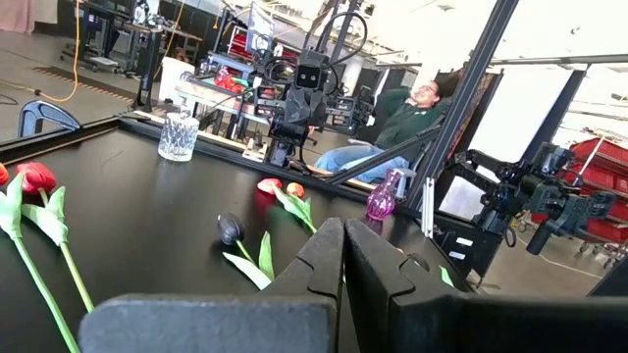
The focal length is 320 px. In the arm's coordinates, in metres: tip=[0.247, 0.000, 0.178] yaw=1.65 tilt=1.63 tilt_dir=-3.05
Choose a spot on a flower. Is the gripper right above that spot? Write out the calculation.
Flower: at (37, 180)
Where the gripper would land: below the image
Gap right in the image ≈ -0.309 m
Gap up in the image ≈ 0.261 m
Image right, in the arm's axes = (cos(yaw), sin(yaw)) = (cos(1.65), sin(1.65)) = (-0.079, 0.997)
Image up, in the arm's axes = (-sin(yaw), cos(yaw)) = (-0.997, -0.079)
Move = gap right × image right + gap up × image up = -0.309 × (-0.079, 0.997) + 0.261 × (-0.997, -0.079) = (-0.236, -0.329) m
New position = tip + move = (0.247, 0.000) + (-0.236, -0.329) = (0.011, -0.329) m
Length of the move = √((-0.236)² + (-0.329)²) = 0.405 m
Lined up (within 0.02 m)? 0.405 ≥ 0.02, so no
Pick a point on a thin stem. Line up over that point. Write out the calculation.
Thin stem: at (85, 298)
Where the gripper would land: below the image
Gap right in the image ≈ -0.159 m
Gap up in the image ≈ 0.130 m
Image right, in the arm's axes = (cos(yaw), sin(yaw)) = (cos(1.65), sin(1.65)) = (-0.079, 0.997)
Image up, in the arm's axes = (-sin(yaw), cos(yaw)) = (-0.997, -0.079)
Move = gap right × image right + gap up × image up = -0.159 × (-0.079, 0.997) + 0.130 × (-0.997, -0.079) = (-0.117, -0.169) m
New position = tip + move = (0.247, 0.000) + (-0.117, -0.169) = (0.130, -0.169) m
Length of the move = √((-0.117)² + (-0.169)²) = 0.206 m
Lined up before the move (within 0.02 m)? 0.206 ≥ 0.02, so no
